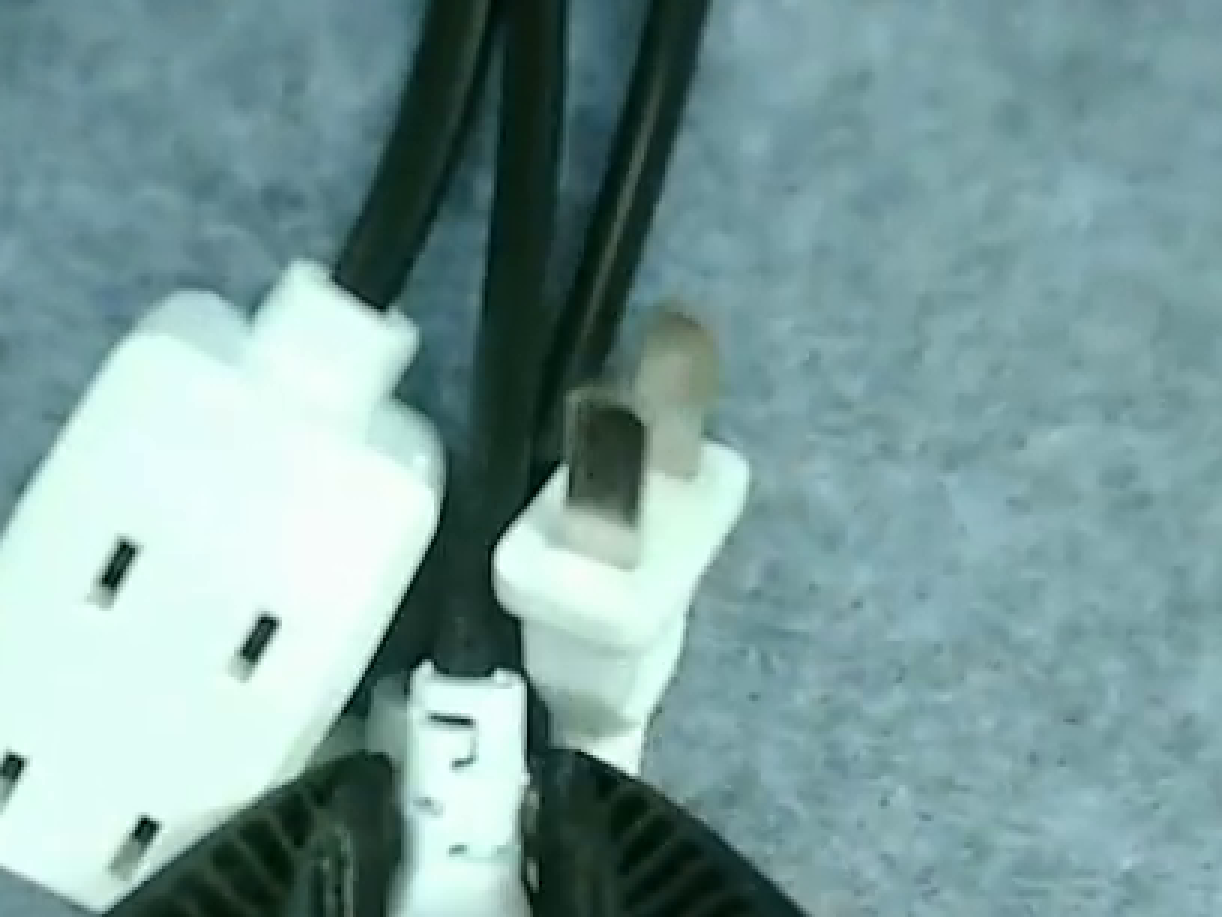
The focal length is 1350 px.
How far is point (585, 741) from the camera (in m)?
0.123
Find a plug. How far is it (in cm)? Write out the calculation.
Position in the image: (196, 576)
Endpoints: (23, 500), (363, 671)
Span in pixels = sqrt((363 - 23)^2 + (671 - 500)^2) = 381 px
Actual span: about 3.0 cm
Distance = focal length * actual span / span in pixels = 1350 * 3.0 / 381 = 10.6 cm
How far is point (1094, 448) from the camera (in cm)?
11.7
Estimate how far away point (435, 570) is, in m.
0.119
